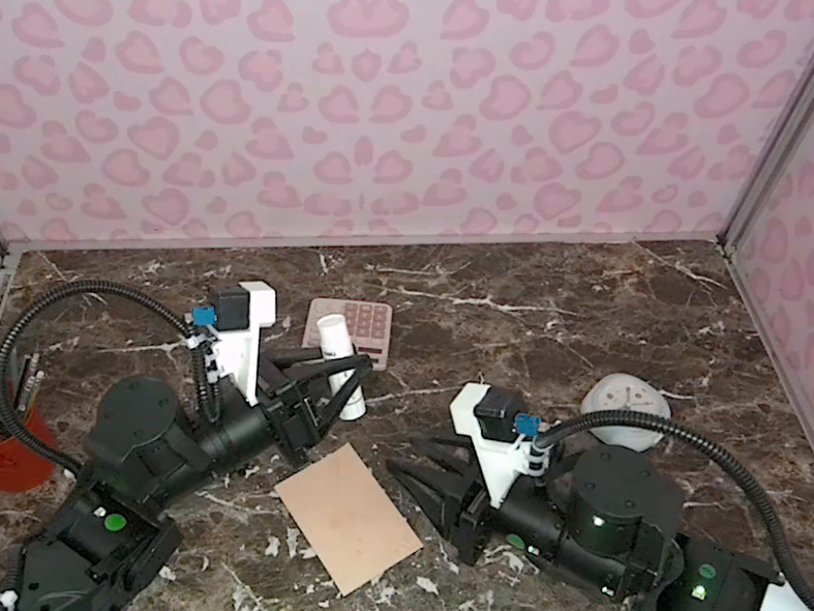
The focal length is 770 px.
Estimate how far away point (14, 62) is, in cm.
102.5
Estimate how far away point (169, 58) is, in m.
1.025
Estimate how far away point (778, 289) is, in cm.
117.2
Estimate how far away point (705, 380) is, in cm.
106.1
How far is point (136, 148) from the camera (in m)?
1.137
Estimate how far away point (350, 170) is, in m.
1.171
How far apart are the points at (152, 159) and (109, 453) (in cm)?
71.7
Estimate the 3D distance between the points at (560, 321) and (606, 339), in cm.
6.9
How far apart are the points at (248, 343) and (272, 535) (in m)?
0.410
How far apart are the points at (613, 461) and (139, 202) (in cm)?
88.1
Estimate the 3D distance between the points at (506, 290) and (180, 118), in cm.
54.2
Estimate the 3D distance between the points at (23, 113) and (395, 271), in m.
0.585
